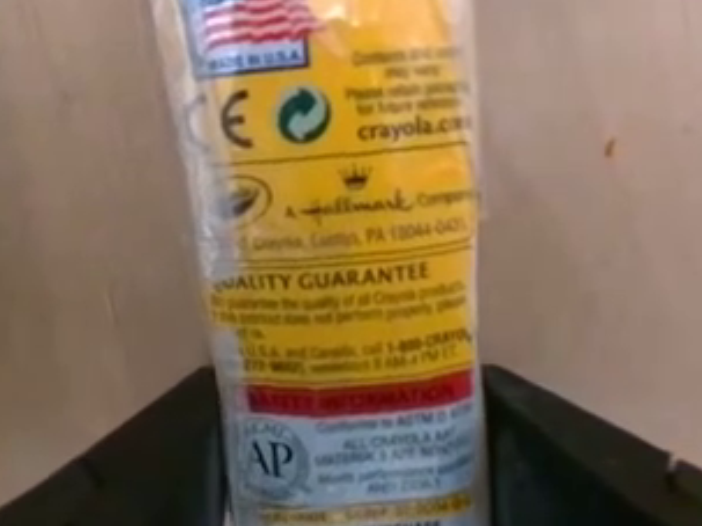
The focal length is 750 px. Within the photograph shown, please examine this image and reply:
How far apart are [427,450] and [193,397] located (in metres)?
0.029

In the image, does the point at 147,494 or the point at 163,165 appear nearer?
the point at 147,494

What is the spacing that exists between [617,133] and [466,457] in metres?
0.046

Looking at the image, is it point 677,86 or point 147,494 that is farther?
point 677,86

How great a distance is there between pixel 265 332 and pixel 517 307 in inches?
1.53

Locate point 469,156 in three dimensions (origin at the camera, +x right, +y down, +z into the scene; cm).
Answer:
(1.3, -1.2, 8.7)

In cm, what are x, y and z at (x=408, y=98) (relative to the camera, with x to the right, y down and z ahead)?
(0.6, -1.8, 8.3)

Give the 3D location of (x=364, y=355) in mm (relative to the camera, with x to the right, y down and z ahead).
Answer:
(1, 11, 86)

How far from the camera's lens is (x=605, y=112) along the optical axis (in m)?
0.102

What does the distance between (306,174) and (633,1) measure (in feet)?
0.160

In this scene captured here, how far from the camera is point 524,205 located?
10.3 centimetres

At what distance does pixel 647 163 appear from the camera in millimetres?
104

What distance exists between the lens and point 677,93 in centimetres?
10.2

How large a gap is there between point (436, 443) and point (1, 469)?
6.3 cm

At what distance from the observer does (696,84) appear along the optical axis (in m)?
0.102

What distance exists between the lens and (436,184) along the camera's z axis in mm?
85

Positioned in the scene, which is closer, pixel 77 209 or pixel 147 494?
pixel 147 494

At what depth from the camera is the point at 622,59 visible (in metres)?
0.100

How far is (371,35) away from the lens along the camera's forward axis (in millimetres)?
81

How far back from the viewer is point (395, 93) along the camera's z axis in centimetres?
8.2

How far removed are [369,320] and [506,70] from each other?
1.49 inches
